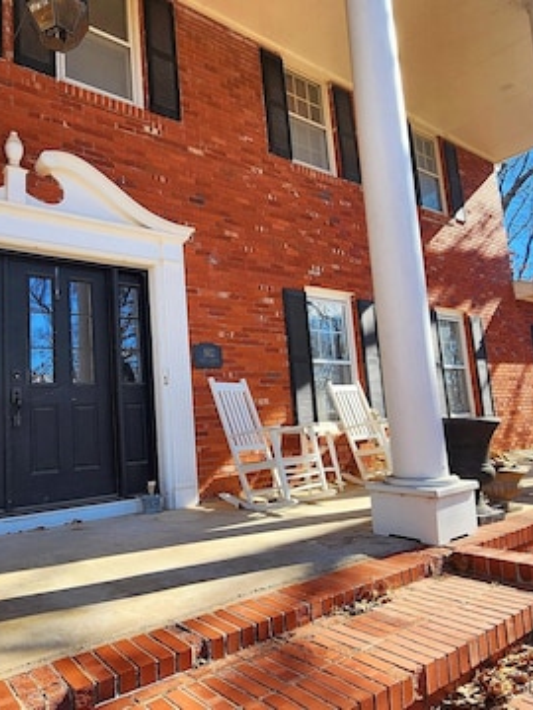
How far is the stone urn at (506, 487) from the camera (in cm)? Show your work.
Endpoints: (513, 468), (497, 508)
Real size ≈ 25.4 cm
Size in pixels = √((513 − 497)² + (508 − 468)²) = 43 px
Focal length ≈ 560 px
Depth = focal length × real size / size in pixels = 560 × 25.4 / 43 = 330.8 cm
